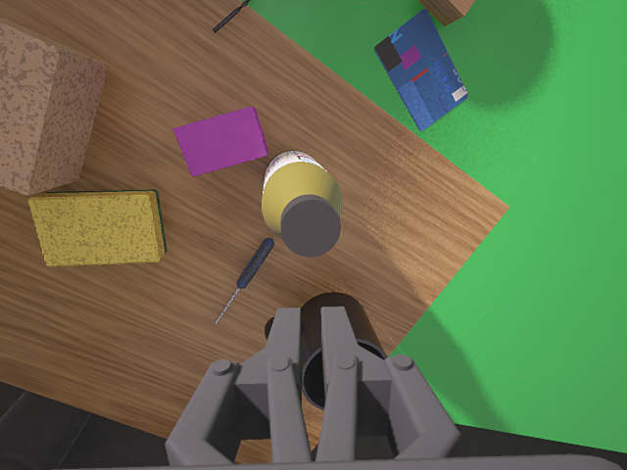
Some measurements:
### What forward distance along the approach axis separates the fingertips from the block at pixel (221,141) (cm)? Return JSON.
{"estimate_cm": 15.9}

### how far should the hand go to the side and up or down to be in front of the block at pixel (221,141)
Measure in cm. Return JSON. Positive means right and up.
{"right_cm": -6.5, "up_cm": 5.1}

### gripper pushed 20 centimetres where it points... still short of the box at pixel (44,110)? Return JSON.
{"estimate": false}

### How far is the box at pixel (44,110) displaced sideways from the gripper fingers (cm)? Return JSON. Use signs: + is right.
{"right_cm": -17.1}

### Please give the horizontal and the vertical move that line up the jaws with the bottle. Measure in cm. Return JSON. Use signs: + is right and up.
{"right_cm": -0.3, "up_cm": 2.7}

